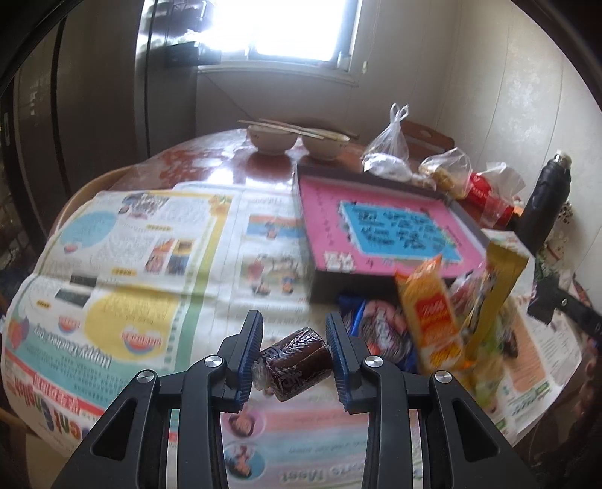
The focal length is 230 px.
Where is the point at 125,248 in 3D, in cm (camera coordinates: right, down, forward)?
(-18.4, -0.9, 20.0)

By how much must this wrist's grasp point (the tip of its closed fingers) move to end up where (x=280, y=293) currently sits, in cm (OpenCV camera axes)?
(-1.4, -0.4, 6.8)

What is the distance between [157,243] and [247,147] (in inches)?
15.14

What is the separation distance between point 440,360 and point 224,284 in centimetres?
18.5

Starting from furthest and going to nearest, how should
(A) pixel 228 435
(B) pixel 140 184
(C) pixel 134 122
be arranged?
(C) pixel 134 122 → (B) pixel 140 184 → (A) pixel 228 435

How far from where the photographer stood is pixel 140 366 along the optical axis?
0.123 meters

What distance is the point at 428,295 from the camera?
0.487 ft

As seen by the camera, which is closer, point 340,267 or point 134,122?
point 340,267

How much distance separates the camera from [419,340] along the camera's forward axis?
0.468 ft

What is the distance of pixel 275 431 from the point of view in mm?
113

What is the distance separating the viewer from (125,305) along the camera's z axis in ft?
0.505

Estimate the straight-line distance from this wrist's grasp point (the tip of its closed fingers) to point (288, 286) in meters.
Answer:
0.076

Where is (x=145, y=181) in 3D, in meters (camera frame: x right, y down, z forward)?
(-0.262, -0.131, 0.325)

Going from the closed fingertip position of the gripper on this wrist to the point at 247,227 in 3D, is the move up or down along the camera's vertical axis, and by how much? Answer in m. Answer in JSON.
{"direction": "up", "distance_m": 0.070}

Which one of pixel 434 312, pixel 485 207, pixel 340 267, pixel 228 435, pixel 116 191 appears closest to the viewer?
pixel 228 435

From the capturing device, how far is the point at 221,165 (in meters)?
0.402

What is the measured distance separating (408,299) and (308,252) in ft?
0.294

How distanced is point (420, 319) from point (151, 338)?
0.198 metres

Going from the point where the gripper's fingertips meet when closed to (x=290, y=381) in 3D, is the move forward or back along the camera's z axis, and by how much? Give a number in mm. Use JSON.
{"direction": "back", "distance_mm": 39}

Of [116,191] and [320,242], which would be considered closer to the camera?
[320,242]

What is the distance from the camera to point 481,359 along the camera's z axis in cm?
13.7

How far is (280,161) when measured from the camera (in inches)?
17.92

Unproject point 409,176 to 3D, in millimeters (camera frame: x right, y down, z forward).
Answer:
(233, -167, 417)

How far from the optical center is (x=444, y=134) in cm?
111.0

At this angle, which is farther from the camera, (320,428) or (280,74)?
(280,74)

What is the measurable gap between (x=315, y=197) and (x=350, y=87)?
1.195 meters

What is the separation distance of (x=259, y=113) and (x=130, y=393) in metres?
1.399
